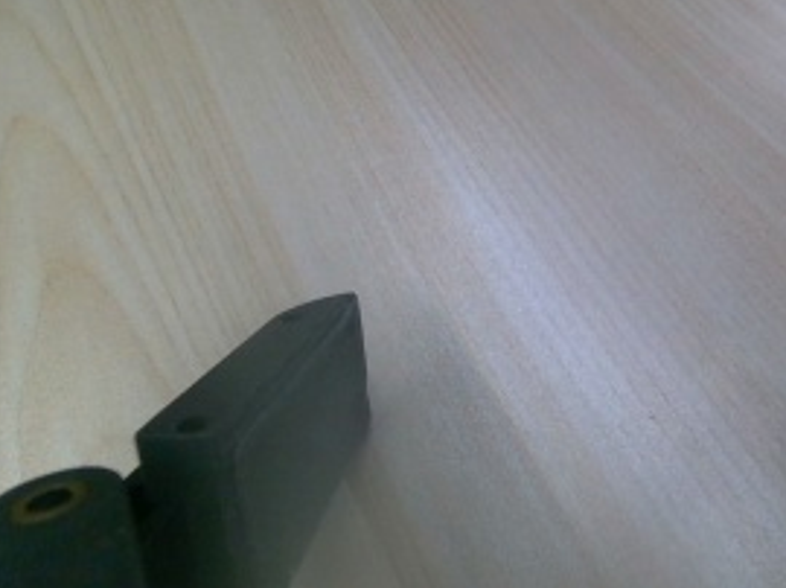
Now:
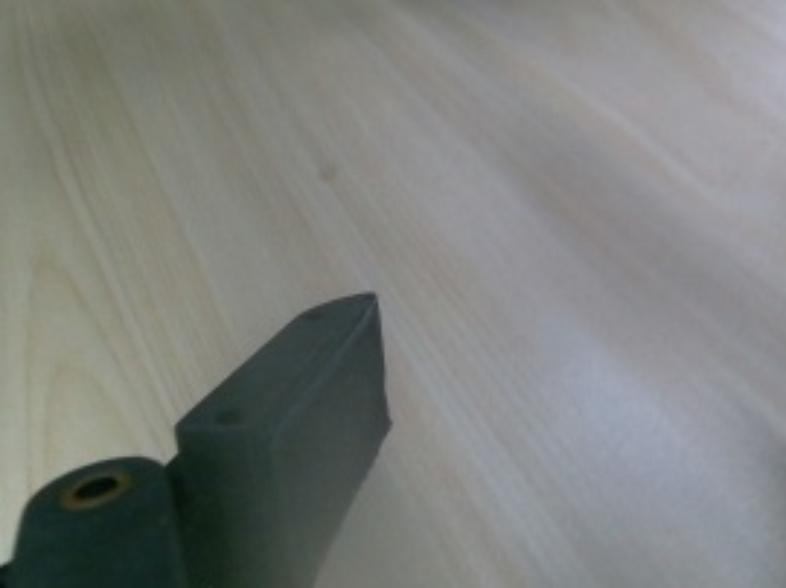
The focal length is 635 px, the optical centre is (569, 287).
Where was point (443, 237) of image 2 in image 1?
[477, 29]
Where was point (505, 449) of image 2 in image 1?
[535, 250]
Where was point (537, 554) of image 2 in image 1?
[565, 360]
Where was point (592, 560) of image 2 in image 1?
[629, 371]
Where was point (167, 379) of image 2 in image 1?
[145, 144]
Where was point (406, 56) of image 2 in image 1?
out of view
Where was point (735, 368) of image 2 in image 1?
out of view
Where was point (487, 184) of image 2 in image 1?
out of view
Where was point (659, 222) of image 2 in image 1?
[725, 39]
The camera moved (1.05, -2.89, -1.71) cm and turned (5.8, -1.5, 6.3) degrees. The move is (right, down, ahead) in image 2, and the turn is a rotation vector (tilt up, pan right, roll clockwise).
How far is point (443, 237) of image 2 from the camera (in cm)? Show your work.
In image 1: (477, 29)
Lens distortion: small
Corrected for the turn = (477, 29) rotated by (-5.8, 1.5, -6.3) degrees = (473, 112)
Parallax in y = 112 − 237 = -125 px
Pixels from centre = 112 − 287 = -175 px
Depth = (focal length × move down − pixels from centre × move ahead) / parallax = (635 × (-2.89) − (-175) × (-1.71)) / (-125) = (-1835.15 − 299.25) / (-125) = -2134.4 / (-125) = 17.1 cm
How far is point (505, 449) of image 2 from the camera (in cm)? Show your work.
In image 1: (535, 250)
Lens distortion: small
Corrected for the turn = (535, 250) rotated by (-5.8, 1.5, -6.3) degrees = (551, 317)
Parallax in y = 317 − 449 = -132 px
Pixels from centre = 317 − 287 = 30 px
Depth = (focal length × move down − pixels from centre × move ahead) / parallax = (635 × (-2.89) − 30 × (-1.71)) / (-132) = (-1835.15 − (-51.3)) / (-132) = -1783.85 / (-132) = 13.5 cm
